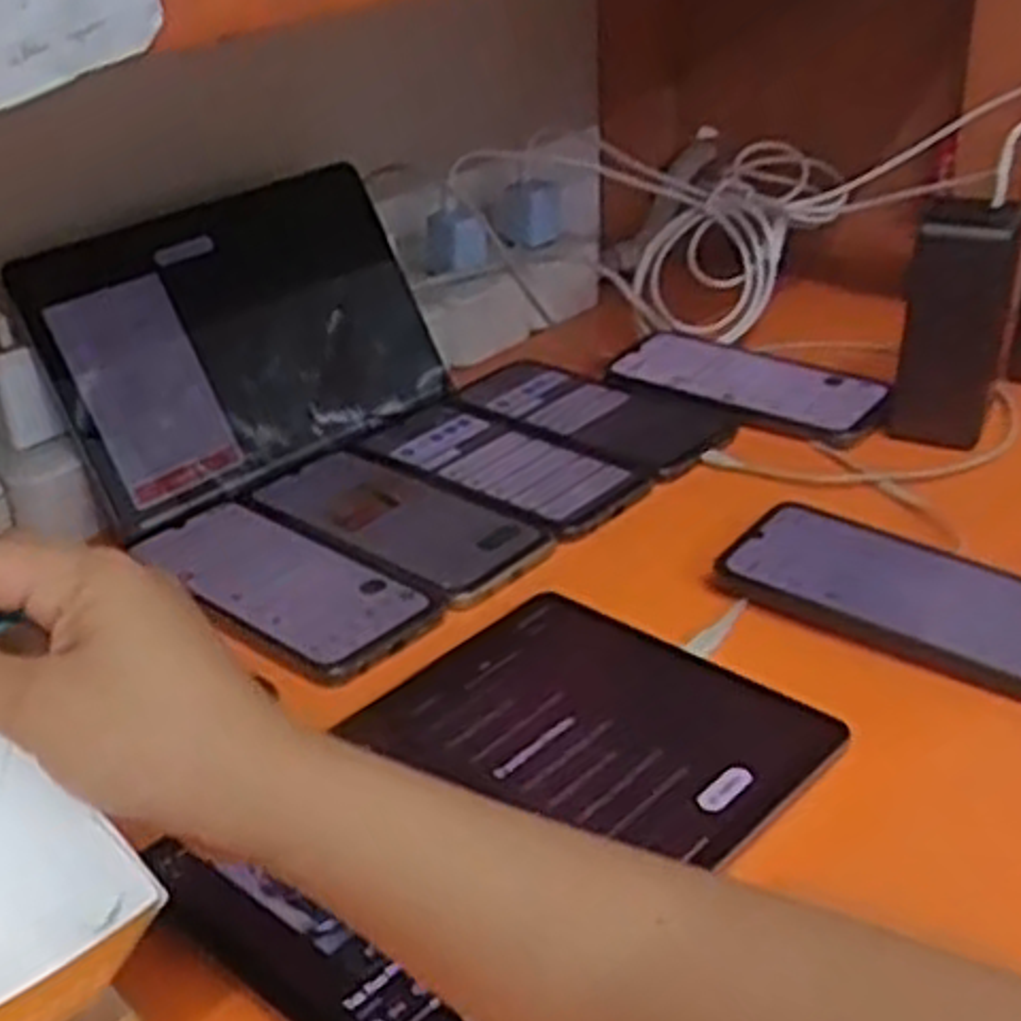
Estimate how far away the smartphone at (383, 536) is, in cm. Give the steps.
Opposite edges: (252, 494), (549, 546)
Real size across the view: about 16.4 cm
Size in the image = sqrt((549 - 252)^2 + (546 - 494)^2) = 302 px
Focal length: about 1290 px
Depth = focal length * real size / size in the image = 1290 * 16.4 / 302 = 70.1 cm
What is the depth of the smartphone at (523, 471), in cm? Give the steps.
Opposite edges: (389, 426), (620, 512)
Real size across the view: about 14.3 cm
Size in the image = sqrt((620 - 389)^2 + (512 - 426)^2) = 246 px
Depth = focal length * real size / size in the image = 1290 * 14.3 / 246 = 75.0 cm
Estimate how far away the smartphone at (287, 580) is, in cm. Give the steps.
Opposite edges: (157, 533), (394, 646)
Real size across the view: about 13.3 cm
Size in the image = sqrt((394 - 157)^2 + (646 - 533)^2) = 263 px
Depth = focal length * real size / size in the image = 1290 * 13.3 / 263 = 65.2 cm
